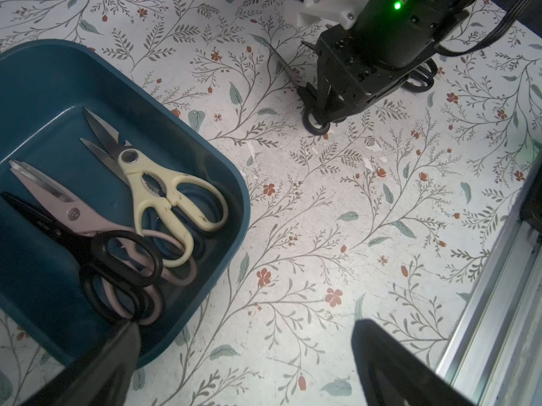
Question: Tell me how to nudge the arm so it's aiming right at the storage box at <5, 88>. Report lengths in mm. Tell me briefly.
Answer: You'd go 204 mm to the left and 82 mm up.

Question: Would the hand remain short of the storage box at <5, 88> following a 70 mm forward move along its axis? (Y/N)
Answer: Y.

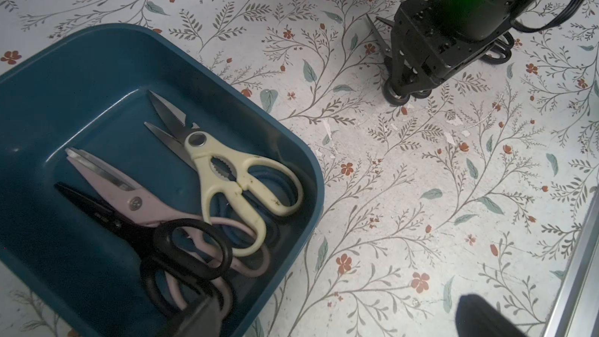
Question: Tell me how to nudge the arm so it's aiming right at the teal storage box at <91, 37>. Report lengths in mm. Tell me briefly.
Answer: You'd go 201 mm to the left and 81 mm up.

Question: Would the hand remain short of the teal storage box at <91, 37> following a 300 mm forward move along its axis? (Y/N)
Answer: N.

